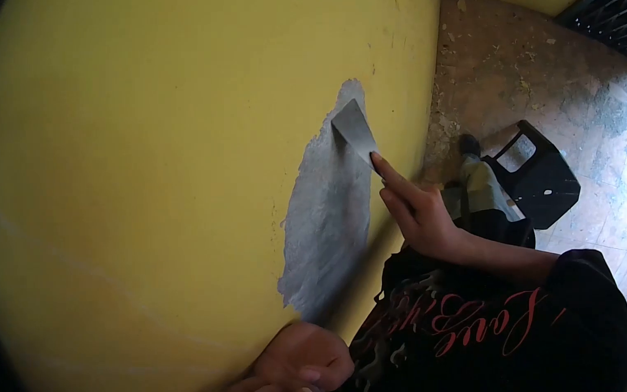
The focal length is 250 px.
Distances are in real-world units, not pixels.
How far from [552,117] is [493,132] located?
14.60 inches

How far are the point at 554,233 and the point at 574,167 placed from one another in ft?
1.422

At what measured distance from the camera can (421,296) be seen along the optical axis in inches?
11.84

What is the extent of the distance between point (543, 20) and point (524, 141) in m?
0.695

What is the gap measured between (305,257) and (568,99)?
1.473 m

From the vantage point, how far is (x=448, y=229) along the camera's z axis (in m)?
0.277

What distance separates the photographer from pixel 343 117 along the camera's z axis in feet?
0.852

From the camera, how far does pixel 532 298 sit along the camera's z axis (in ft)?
0.591

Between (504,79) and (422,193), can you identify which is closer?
(422,193)

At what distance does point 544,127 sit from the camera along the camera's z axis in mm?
852

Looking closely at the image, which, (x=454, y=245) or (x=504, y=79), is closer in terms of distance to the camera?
(x=454, y=245)

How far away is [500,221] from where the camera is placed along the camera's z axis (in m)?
0.391

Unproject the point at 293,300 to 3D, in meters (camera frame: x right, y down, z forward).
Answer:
(-0.025, 0.115, 0.264)

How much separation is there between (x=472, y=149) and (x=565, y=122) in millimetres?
591

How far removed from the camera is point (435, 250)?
281 mm

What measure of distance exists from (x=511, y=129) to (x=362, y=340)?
1.245 metres

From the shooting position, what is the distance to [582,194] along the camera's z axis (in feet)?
2.653

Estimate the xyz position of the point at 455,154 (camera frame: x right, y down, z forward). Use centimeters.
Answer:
(74.8, -21.5, 117.3)

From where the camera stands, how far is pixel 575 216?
0.878 meters

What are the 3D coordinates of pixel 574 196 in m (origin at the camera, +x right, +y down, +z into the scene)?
(0.976, 0.032, 0.567)
